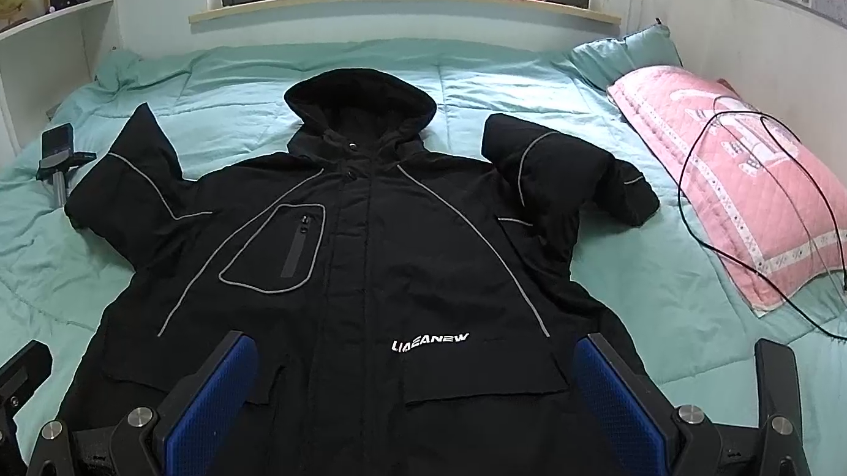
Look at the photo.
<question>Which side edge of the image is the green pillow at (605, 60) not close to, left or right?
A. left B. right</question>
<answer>A</answer>
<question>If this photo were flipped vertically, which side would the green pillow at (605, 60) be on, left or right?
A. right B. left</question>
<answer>A</answer>
